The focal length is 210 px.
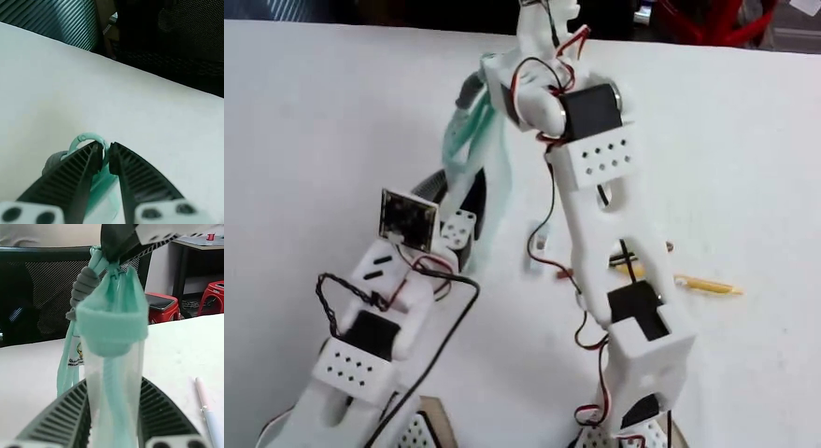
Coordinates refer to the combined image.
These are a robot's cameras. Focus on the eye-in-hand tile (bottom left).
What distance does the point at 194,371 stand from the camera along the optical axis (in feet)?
1.278

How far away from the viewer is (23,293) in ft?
1.869

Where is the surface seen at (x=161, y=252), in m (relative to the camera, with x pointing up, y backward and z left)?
(0.858, -2.166, -0.505)

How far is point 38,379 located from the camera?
14.23 inches

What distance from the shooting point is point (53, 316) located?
2.111 feet

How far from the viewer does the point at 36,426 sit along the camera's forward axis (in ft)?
0.298

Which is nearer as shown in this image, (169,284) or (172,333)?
(172,333)

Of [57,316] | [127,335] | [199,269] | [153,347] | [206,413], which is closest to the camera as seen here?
[127,335]

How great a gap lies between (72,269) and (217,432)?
453mm

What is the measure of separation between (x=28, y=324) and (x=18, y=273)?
0.198m

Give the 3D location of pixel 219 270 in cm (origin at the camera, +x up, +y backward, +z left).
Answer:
(68.7, -221.9, -114.1)

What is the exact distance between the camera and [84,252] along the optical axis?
1.647 ft

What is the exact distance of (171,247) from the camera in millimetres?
2134

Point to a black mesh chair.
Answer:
(26, 284)

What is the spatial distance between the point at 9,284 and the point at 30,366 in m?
0.257

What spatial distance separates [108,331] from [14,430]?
0.260 m

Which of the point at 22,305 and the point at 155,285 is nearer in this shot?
the point at 22,305

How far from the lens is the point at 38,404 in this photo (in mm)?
316

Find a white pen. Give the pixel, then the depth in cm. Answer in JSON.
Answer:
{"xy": [206, 406], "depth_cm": 31.8}
